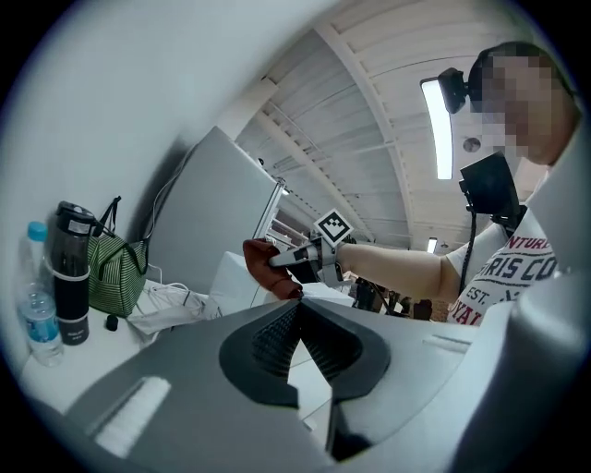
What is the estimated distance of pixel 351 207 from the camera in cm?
361.7

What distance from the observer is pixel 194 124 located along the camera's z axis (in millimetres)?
548

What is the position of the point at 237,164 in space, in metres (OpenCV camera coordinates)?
(-0.303, -0.360, 0.652)

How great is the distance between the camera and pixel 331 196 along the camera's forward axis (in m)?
3.584

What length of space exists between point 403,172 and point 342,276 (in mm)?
2281

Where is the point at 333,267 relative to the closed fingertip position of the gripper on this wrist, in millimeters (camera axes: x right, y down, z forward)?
(71, 17, 173)

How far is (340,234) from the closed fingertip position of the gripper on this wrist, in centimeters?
19.8

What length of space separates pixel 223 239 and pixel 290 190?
3.764 m

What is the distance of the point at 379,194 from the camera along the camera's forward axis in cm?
268.6

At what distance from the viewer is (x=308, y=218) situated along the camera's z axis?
4.865 meters

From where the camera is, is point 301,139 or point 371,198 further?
point 371,198

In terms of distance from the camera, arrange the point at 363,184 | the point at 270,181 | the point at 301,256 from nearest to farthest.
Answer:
the point at 301,256 < the point at 270,181 < the point at 363,184

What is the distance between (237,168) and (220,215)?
10.29 inches

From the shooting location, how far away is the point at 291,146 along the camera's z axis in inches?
87.40

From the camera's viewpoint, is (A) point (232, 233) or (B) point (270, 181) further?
(B) point (270, 181)

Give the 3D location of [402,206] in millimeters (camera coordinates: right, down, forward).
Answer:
(2379, -619, 2665)

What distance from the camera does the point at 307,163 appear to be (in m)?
2.493

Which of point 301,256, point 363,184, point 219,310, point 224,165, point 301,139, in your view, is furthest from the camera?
point 363,184

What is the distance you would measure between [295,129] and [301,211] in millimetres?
3039

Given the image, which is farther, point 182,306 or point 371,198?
point 371,198

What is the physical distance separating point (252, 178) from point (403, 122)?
6.119ft

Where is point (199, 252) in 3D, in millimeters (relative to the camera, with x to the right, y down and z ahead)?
(-464, 89, 586)

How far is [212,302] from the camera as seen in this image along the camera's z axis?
0.388 metres

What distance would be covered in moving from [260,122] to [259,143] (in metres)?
0.765

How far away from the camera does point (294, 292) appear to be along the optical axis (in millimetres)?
249

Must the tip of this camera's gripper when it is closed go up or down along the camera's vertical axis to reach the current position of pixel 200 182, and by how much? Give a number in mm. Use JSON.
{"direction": "up", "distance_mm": 285}

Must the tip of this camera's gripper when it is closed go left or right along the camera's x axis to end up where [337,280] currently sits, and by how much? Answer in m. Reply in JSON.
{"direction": "right", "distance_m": 0.079}
